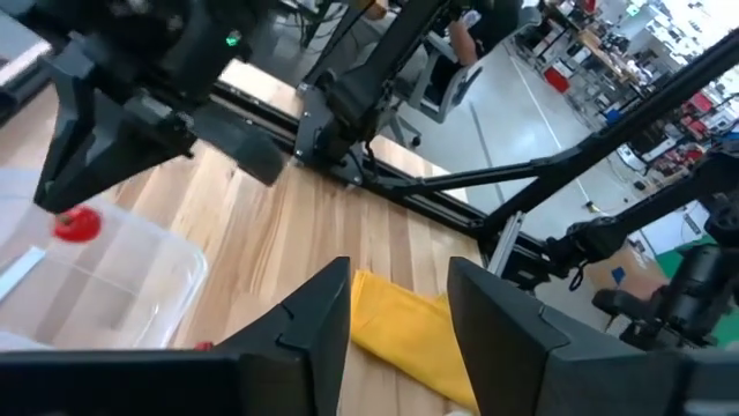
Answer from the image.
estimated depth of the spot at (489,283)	8.6cm
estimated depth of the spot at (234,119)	22.3cm
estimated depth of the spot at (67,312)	32.5cm
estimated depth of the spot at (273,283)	45.6cm
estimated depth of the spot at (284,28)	254.6cm
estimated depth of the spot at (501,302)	7.6cm
